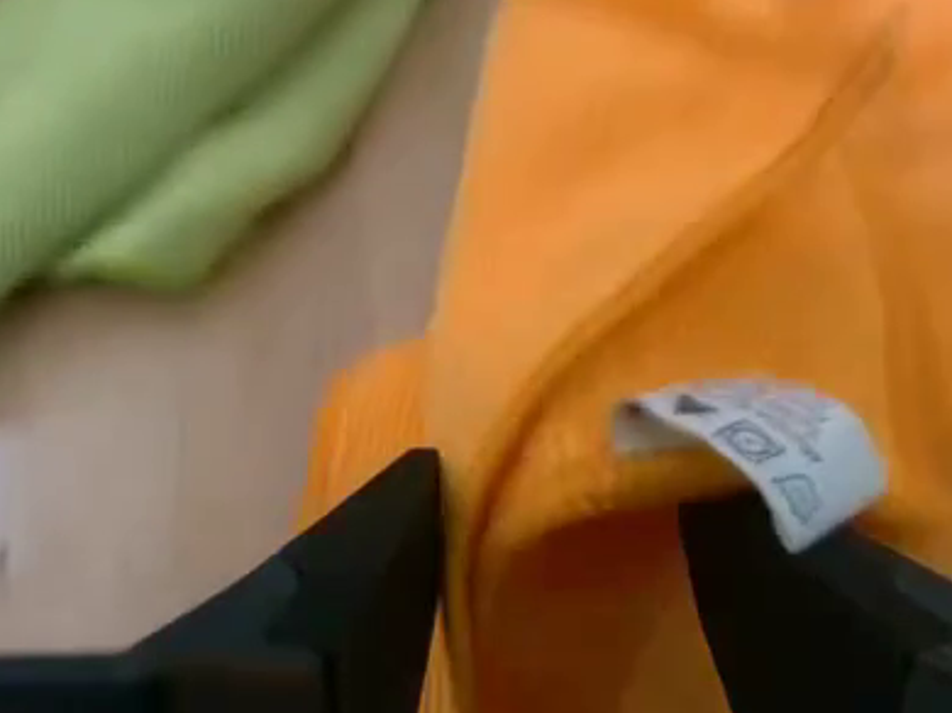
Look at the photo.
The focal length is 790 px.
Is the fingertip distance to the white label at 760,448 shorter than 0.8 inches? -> Nope.
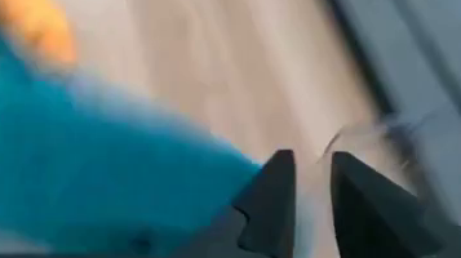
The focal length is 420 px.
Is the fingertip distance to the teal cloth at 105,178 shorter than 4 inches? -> Yep.
